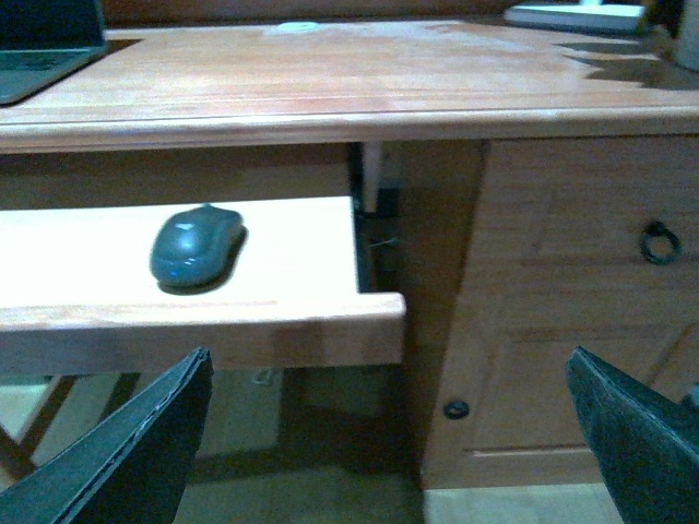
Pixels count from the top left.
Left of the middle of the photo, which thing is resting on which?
a computer mouse on a pull-out shelf
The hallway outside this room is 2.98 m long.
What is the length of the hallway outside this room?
2.98 m
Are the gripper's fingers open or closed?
The gripper is open, with its two fingers wide apart.
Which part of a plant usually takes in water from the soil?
the roots
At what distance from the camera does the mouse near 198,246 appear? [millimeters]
297
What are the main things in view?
wooden desk, pull-out shelf, computer mouse, cabinet doors or drawers, gripper fingers
